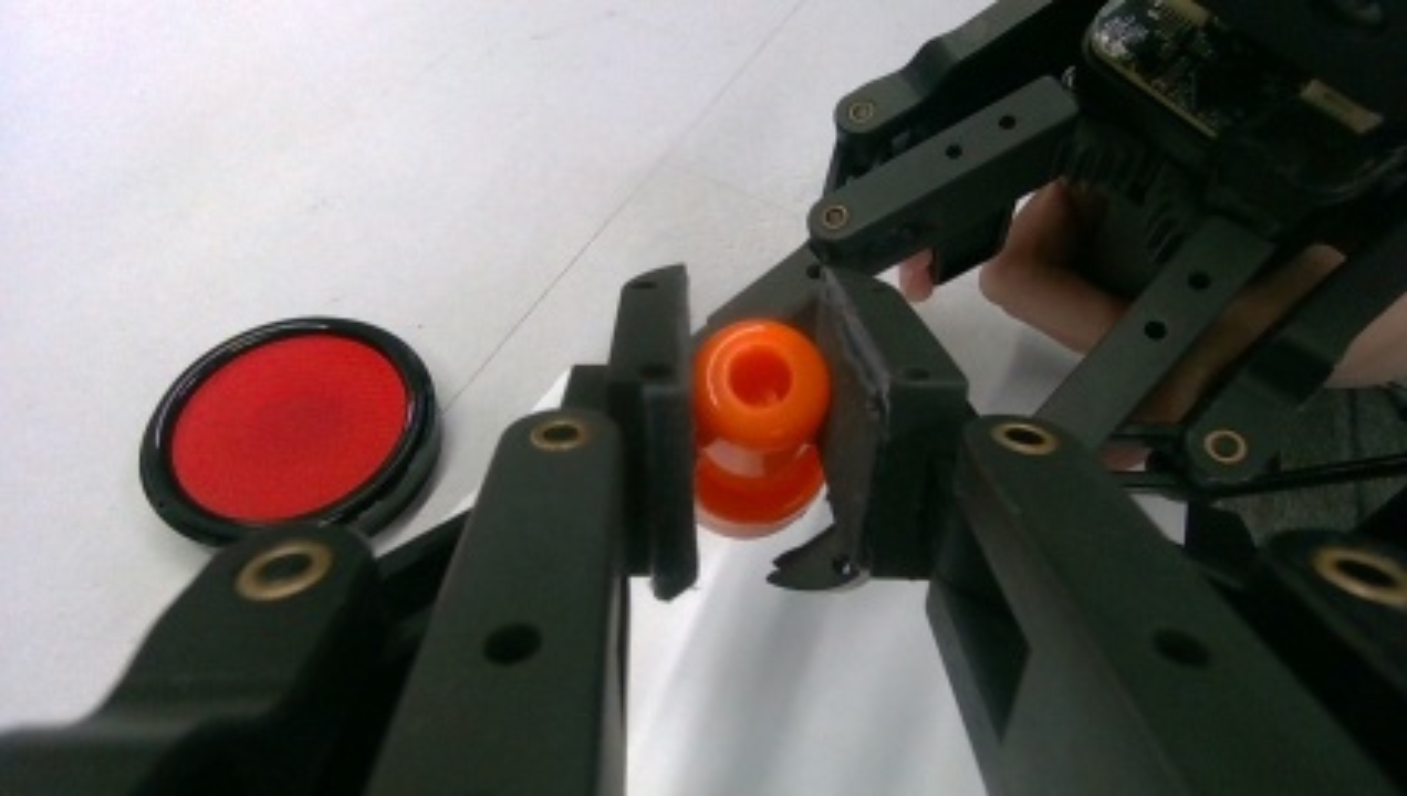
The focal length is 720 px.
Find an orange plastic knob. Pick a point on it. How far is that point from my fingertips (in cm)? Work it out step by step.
Where the fingertips would meet: pixel (735, 367), depth: about 10.8 cm
Orange plastic knob: pixel (758, 366), depth: about 10.7 cm
Ahead = object depth - fingertip depth = 10.7 - 10.8 = -0.1 cm
Right of the fingertips: about 0.3 cm
Down from the fingertips: about 0.0 cm
Total distance = sqrt(ahead^2 + right^2 + down^2) = sqrt((-0.1)^2 + 0.3^2 + 0.0^2) = 0.3 cm
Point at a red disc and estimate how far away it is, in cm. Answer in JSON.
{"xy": [290, 422], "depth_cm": 18.1}
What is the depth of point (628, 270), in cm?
23.9
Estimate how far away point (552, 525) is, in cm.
6.5
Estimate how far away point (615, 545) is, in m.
0.065
